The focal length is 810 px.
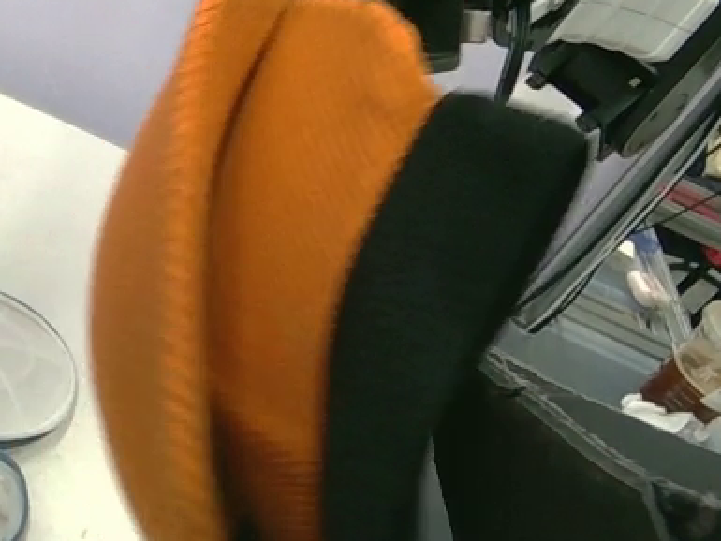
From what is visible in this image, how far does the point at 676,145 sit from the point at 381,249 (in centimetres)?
70.9

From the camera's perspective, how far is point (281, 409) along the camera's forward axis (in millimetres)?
113

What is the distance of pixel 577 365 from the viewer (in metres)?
0.921

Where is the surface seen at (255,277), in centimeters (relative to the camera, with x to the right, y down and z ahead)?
(-1.5, 0.1, 11.3)

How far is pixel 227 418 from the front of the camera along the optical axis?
115mm

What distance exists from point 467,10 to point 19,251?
0.524m

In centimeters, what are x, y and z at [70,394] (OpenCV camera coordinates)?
(-20.8, 9.0, 55.9)

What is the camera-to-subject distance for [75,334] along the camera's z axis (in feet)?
2.017

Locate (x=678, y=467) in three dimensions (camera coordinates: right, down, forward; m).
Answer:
(0.031, 0.020, 0.090)

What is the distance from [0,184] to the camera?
68.9 cm

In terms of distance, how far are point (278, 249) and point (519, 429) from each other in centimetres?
3.9

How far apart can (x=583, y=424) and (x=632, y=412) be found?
82.4 cm

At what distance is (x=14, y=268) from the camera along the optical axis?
629 millimetres

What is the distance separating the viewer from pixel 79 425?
562mm

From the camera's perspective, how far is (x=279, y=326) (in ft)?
0.368

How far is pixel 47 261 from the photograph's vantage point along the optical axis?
0.654m

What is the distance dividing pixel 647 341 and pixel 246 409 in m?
0.982
